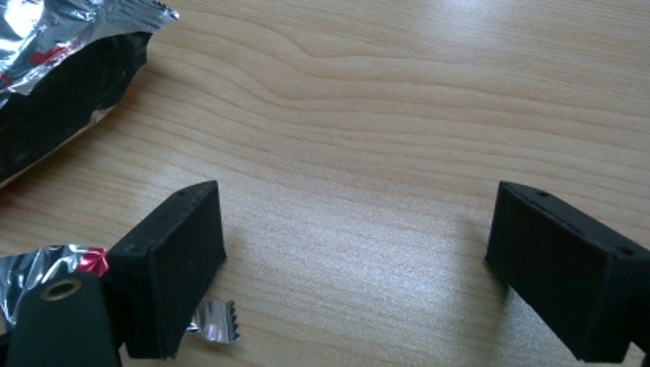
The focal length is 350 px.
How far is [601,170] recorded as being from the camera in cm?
11.5

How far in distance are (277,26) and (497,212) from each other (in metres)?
0.119

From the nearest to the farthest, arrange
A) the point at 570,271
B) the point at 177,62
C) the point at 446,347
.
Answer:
the point at 570,271 → the point at 446,347 → the point at 177,62

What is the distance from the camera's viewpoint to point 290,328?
0.306ft

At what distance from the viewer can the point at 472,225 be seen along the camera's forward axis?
0.349 feet

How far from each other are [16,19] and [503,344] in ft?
0.640

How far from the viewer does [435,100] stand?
0.426 feet

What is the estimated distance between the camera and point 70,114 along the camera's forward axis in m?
0.105

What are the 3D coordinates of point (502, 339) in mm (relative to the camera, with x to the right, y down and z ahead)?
(47, 42, 91)

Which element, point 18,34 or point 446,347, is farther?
point 18,34

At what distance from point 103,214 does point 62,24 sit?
76mm

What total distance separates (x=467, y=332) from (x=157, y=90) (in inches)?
5.32

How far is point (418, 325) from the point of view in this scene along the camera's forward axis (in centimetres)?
9.3

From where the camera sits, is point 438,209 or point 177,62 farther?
point 177,62

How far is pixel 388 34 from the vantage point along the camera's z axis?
0.148 m

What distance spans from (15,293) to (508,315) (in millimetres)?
124

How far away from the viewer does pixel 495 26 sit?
0.150m

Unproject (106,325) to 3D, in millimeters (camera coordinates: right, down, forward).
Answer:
(-31, 20, 49)

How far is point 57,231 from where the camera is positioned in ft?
0.349

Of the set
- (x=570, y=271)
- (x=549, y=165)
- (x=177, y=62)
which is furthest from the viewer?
(x=177, y=62)

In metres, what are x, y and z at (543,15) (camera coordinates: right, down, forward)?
(0.098, -0.076, 0.153)

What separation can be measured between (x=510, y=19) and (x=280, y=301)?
15.2 centimetres
